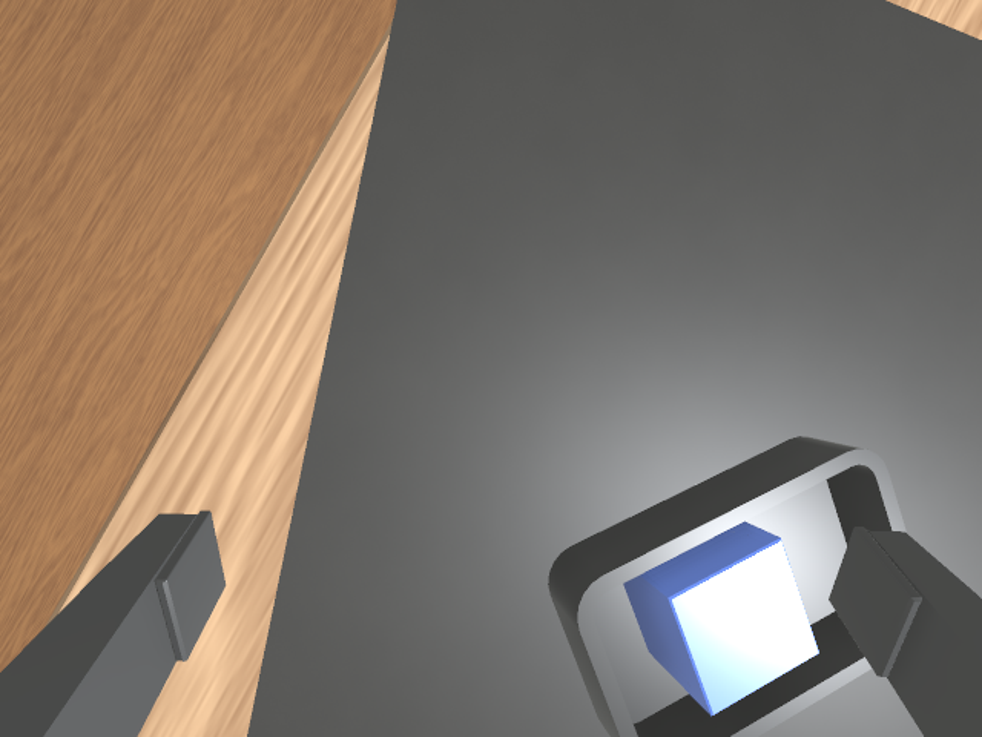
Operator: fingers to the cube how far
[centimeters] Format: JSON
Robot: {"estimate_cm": 14.7}
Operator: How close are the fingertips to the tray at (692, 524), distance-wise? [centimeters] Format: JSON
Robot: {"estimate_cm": 15.4}
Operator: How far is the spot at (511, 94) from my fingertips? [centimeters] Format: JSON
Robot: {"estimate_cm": 19.6}
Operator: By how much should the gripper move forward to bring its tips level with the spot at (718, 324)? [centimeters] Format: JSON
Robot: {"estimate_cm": 17.1}
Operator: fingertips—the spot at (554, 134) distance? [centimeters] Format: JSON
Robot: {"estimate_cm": 19.1}
